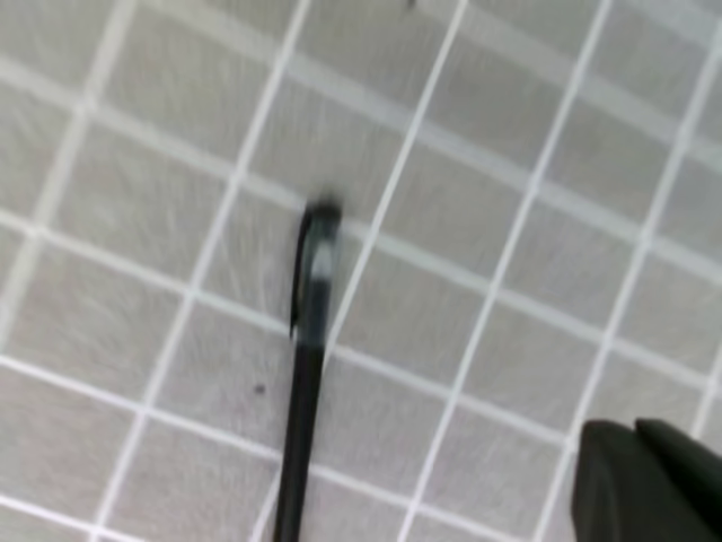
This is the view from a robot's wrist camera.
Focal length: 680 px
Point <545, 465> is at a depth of 26.1 cm.
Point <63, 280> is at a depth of 20.8 cm.
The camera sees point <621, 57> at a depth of 26.4 cm.
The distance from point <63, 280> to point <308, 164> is 8.5 cm.
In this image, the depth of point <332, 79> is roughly 23.1 cm.
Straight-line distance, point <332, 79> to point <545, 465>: 16.1 cm.
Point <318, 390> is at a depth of 23.2 cm.
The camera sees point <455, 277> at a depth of 24.9 cm.
